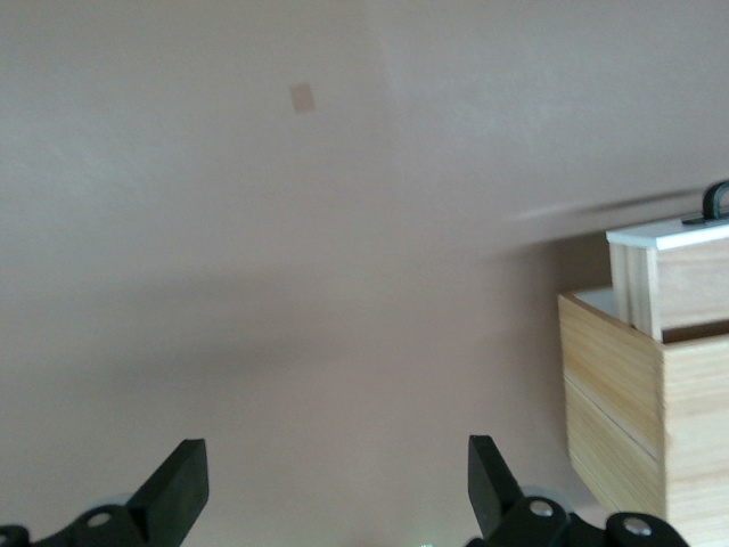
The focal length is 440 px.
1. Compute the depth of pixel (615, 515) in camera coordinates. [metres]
0.101
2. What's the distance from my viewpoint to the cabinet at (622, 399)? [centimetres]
45.5
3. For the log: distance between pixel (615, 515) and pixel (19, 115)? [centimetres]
64.9
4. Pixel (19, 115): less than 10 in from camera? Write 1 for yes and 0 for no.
0
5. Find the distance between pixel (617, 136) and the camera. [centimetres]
53.2
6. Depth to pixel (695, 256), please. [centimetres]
40.9
